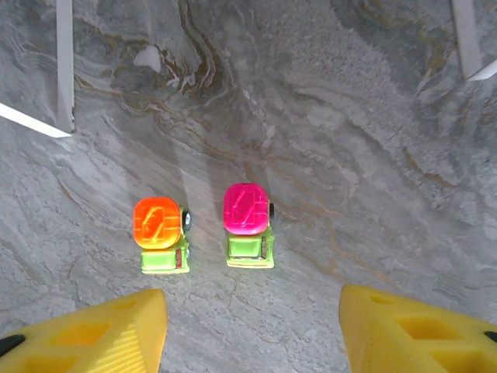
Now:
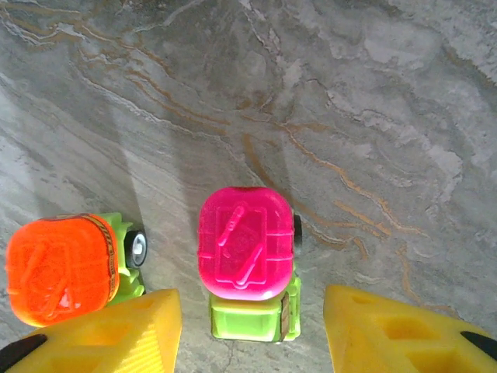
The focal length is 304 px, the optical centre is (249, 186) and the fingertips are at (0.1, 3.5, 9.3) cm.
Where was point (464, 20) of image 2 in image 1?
[356, 107]
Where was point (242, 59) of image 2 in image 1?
[245, 123]
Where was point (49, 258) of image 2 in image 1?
[155, 213]
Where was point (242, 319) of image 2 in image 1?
[243, 244]
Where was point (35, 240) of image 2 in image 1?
[149, 205]
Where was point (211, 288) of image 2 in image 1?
[229, 228]
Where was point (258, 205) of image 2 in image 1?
[251, 190]
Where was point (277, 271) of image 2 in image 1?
[259, 219]
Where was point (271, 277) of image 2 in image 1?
[256, 222]
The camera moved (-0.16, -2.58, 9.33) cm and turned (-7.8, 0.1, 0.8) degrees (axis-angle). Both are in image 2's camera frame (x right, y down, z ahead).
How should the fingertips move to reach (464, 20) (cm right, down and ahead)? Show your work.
Match in image 1: (356, 107)
Lens distortion: small
Without the rotation = (356, 107) rotated by (7.8, -0.1, -0.8) degrees = (359, 59)
Disparity in x = 359 - 464 = -105 px
Pixels from centre = 359 - 249 = 110 px
Depth = (focal length * move right - pixels from centre * move ahead) / disparity = (304 * (-0.16) - 110 * 9.33) / (-105) = (-48.64 - 1026.3) / (-105) = -1074.94 / (-105) = 10.2 cm
Right of the camera = (x - centre x) * depth / focal length = (464 - 249) * 10.2 / 304 = 7.2 cm
Down from the camera = (y - centre y) * depth / focal length = (20 - 186) * 10.2 / 304 = -5.6 cm
Offset = (right, down, depth) - fingertips = (7.2, -5.6, 10.2) - (0.1, 3.5, 9.3) = (7.1, -9.1, 0.9) cm
Between the fingers? no
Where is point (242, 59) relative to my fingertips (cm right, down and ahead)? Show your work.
Match in image 1: (245, 123)
Lens distortion: small, but the parallax is too slight for a reliable depth
Depth ≈ 10.7 cm
Right of the camera = (x - centre x) * depth / focal length = (242 - 249) * 10.7 / 304 = -0.2 cm
Down from the camera = (y - centre y) * depth / focal length = (59 - 186) * 10.7 / 304 = -4.5 cm
Offset = (right, down, depth) - fingertips = (-0.2, -4.5, 10.7) - (0.1, 3.5, 9.3) = (-0.3, -8.0, 1.4) cm
Between the fingers? no
